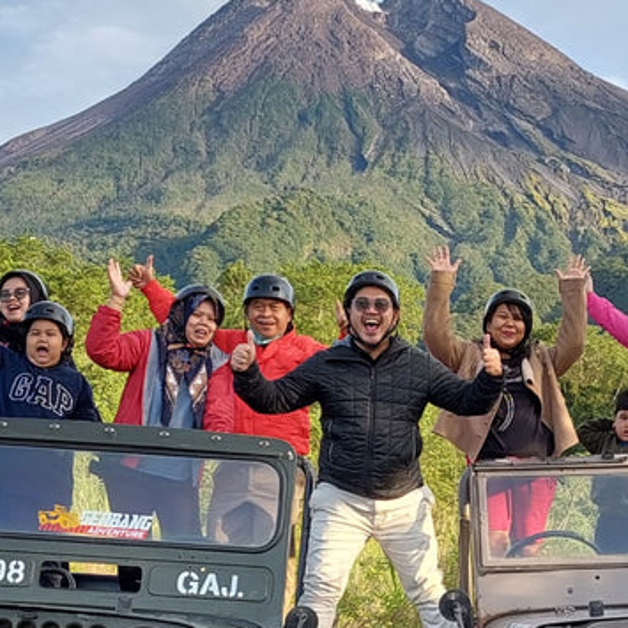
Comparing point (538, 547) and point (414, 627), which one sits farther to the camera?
point (414, 627)

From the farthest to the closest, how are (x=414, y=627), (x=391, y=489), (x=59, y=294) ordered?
(x=59, y=294), (x=414, y=627), (x=391, y=489)

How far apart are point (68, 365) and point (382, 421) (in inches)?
59.3

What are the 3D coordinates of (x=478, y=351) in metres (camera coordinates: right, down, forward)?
(0.81, 0.18, 6.98)

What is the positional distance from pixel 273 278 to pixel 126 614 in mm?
3018

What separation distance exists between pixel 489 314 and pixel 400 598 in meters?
4.27

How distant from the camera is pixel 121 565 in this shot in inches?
206

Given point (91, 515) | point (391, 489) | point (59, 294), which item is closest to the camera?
point (91, 515)

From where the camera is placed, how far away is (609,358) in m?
44.6

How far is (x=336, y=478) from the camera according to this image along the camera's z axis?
6347 millimetres

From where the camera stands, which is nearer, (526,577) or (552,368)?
(526,577)

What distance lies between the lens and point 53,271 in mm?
27580

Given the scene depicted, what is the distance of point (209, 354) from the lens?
6.81m

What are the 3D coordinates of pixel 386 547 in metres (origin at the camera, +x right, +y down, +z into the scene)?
(0.33, 1.07, 6.46)

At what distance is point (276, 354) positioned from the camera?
23.1 feet

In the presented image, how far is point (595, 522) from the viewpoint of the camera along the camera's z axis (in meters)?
5.73

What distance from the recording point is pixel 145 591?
518cm

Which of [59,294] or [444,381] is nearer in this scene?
[444,381]

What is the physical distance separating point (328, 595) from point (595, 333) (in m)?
44.7

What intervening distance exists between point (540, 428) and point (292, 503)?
5.56ft

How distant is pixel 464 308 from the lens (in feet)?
247

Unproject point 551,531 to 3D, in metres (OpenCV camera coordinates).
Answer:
(0.97, 0.89, 5.75)

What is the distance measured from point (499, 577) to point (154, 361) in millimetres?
2045
